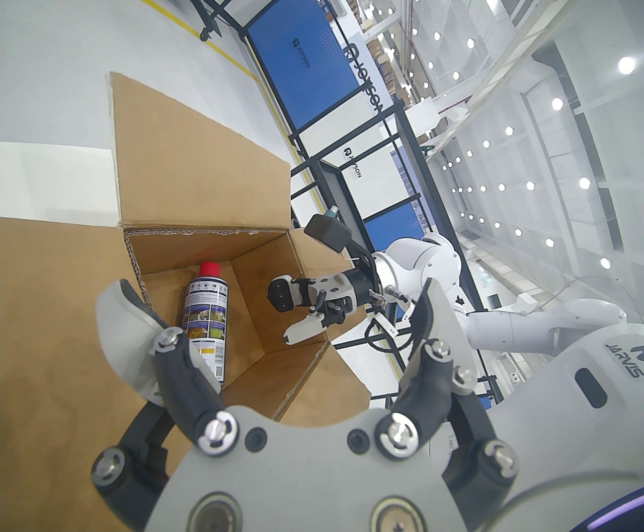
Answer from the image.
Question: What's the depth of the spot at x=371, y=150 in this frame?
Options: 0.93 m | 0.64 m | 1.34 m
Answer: 1.34 m

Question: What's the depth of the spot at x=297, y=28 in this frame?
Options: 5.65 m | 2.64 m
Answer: 2.64 m

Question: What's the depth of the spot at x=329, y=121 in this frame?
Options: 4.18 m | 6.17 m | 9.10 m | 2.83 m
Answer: 2.83 m

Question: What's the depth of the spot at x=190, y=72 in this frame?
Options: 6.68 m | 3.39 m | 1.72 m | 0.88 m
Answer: 1.72 m

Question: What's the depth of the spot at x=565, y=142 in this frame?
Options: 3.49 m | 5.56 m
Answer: 3.49 m

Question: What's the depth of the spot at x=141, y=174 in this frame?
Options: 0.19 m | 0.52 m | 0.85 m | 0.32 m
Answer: 0.19 m

